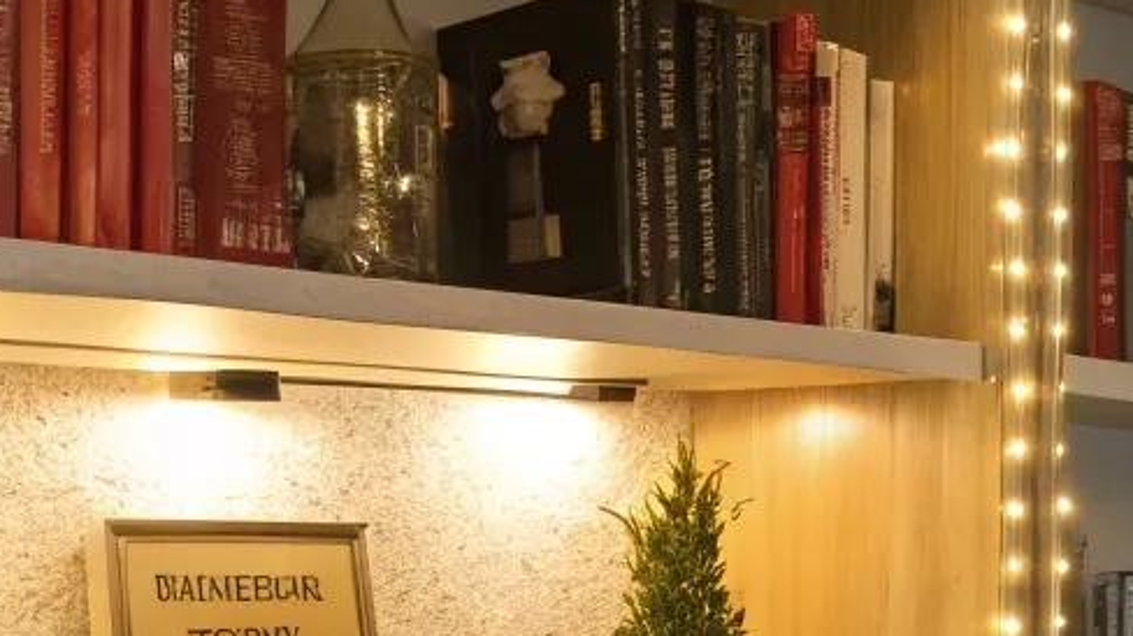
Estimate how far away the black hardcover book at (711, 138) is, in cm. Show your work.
Edges: (709, 5), (713, 314)
Physical span ≈ 22.2 cm
Apparent span = √((713 − 709)² + (314 − 5)²) = 309 px
Focal length ≈ 2490 px
Distance = focal length × physical span / apparent span = 2490 × 22.2 / 309 = 178.9 cm
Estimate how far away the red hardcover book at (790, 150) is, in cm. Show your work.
Edges: (794, 13), (794, 324)
Physical span ≈ 23.3 cm
Apparent span = 324 − 13 = 311 px
Distance = focal length × physical span / apparent span = 2490 × 23.3 / 311 = 186.5 cm
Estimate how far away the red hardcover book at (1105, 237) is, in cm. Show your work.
Edges: (1103, 84), (1100, 357)
Physical span ≈ 23.8 cm
Apparent span = √((1103 − 1100)² + (357 − 84)²) = 273 px
Distance = focal length × physical span / apparent span = 2490 × 23.8 / 273 = 217.1 cm
